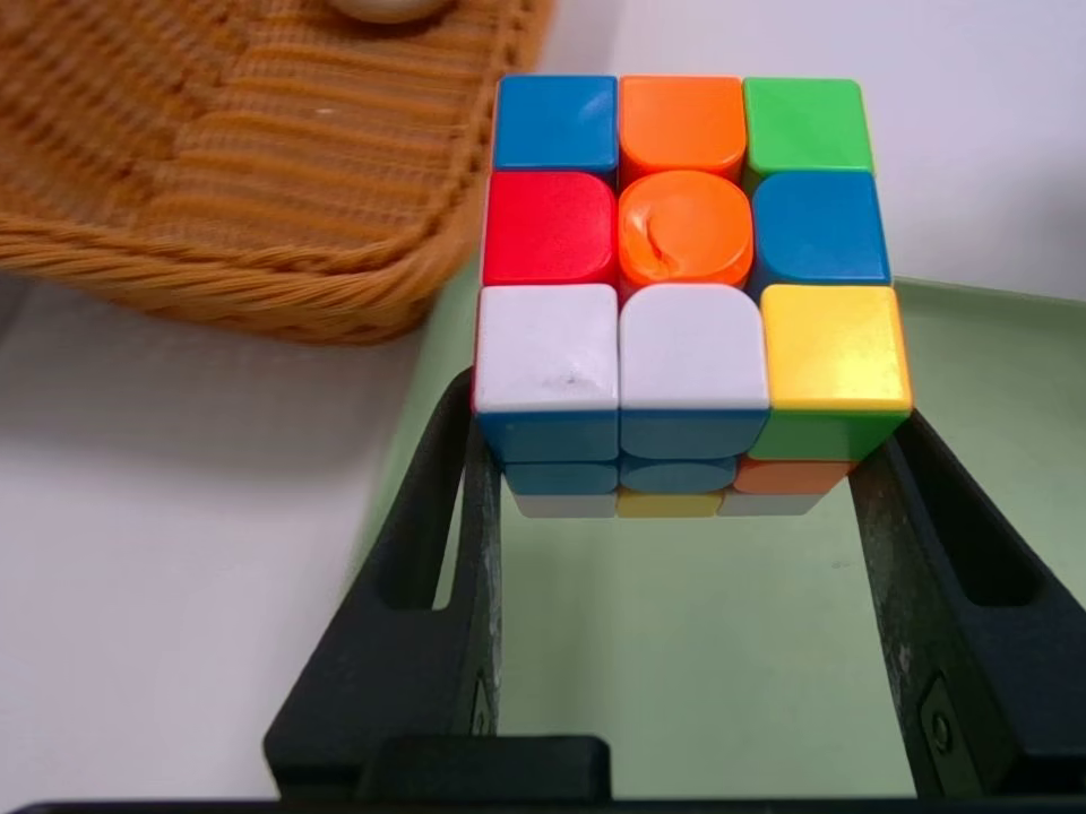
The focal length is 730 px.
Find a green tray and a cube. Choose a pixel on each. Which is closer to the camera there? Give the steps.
Green tray: pixel (691, 648), depth: about 22.7 cm
Cube: pixel (546, 346), depth: about 10.1 cm
Comparison: 10.1 < 22.7
Closer to the camera: cube
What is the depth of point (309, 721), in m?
0.074
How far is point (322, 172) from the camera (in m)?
0.305
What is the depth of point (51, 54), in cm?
26.4
